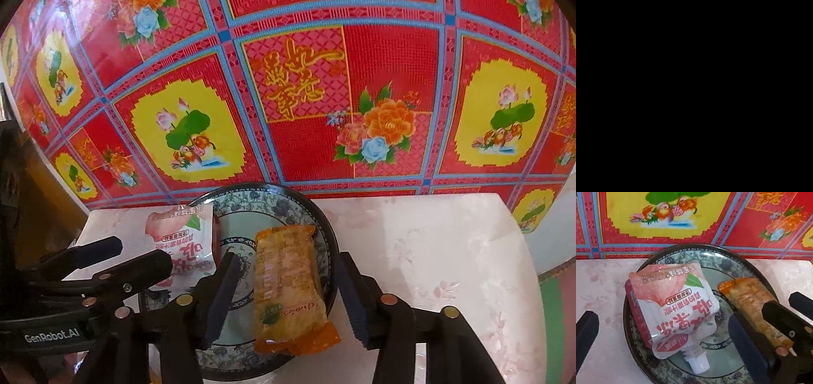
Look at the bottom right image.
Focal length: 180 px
Query: Relative to the peach drink pouch near [672, 310], how far back does the orange snack packet near [754, 307] sit?
Result: About 1.6 inches.
Query: Which is closest to the camera between the point at [765, 234] and the point at [703, 283]?
Result: The point at [703, 283].
Query: Checking: how far is the point at [640, 232] from my camera right now?
Result: About 6.7 inches.
